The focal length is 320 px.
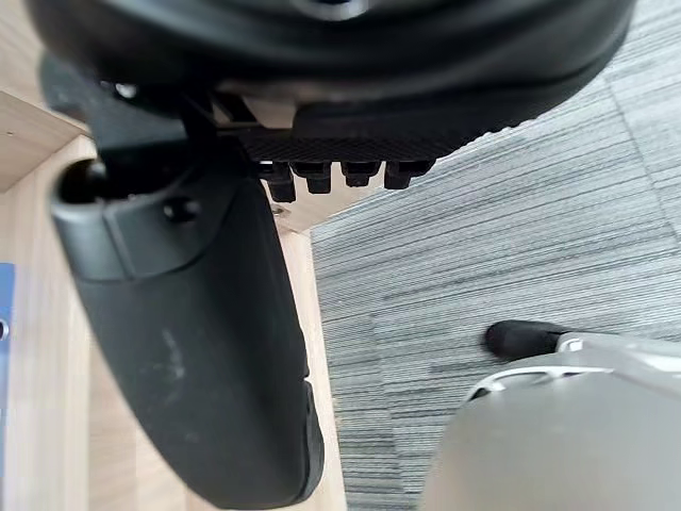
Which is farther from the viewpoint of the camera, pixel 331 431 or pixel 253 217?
pixel 331 431

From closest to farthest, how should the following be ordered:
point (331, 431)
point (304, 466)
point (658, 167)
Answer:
point (304, 466)
point (658, 167)
point (331, 431)

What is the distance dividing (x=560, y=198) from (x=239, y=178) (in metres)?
0.60

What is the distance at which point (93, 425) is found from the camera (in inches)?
10.94

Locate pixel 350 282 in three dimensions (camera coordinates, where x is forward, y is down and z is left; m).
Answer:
(0.678, 0.051, -0.009)

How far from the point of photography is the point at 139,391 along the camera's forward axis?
0.202ft

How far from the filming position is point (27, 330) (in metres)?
0.31

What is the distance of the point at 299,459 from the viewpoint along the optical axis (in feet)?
0.28

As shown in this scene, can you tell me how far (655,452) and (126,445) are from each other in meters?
0.38

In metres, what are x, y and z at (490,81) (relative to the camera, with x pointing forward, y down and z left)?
(0.049, -0.027, -0.022)

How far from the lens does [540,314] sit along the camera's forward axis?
0.52m

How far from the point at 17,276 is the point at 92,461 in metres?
0.20

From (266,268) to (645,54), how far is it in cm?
72.8

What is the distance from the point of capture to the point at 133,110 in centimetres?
4.9

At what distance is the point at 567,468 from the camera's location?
0.321 feet

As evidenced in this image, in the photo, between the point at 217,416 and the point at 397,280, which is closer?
the point at 217,416

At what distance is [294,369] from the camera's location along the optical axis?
0.08m

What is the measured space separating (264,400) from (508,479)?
85mm

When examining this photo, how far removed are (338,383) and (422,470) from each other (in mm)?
210

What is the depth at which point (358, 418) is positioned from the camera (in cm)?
62.3

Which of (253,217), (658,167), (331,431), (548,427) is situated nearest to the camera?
(253,217)

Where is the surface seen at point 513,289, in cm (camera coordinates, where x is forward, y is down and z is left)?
(53.8, 5.2, -28.0)

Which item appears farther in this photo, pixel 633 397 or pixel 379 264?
pixel 379 264
